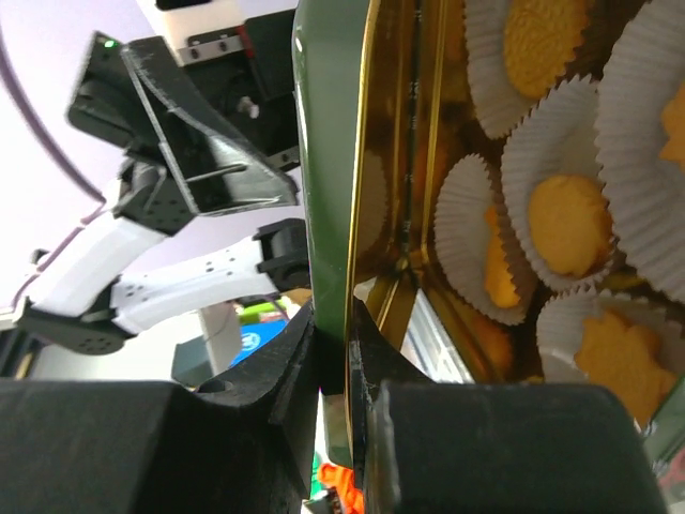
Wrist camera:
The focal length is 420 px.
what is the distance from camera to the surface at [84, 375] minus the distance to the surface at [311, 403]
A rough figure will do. 2665 millimetres
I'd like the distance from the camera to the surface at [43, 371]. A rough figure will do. 2835 millimetres
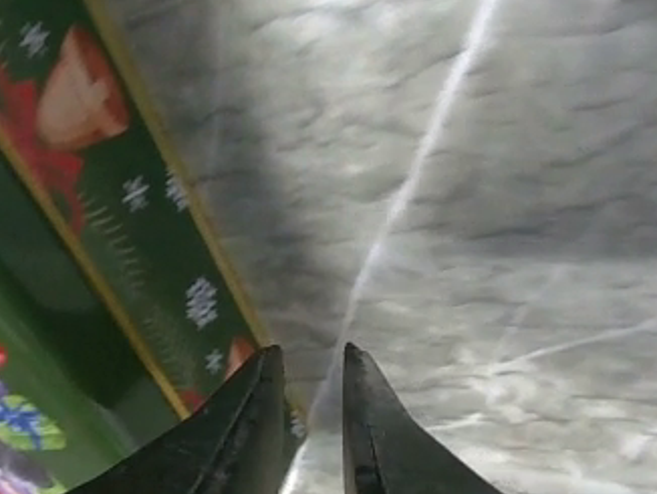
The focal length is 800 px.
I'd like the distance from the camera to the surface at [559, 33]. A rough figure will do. 124 millimetres
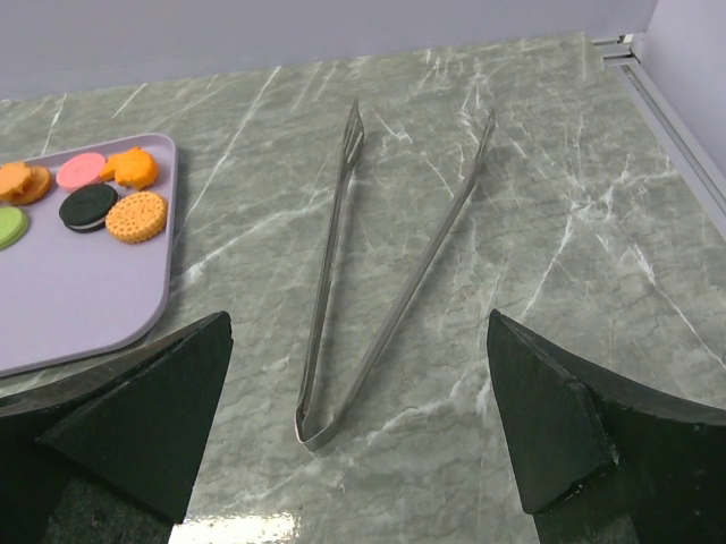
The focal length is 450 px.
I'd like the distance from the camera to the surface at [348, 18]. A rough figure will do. 447 millimetres
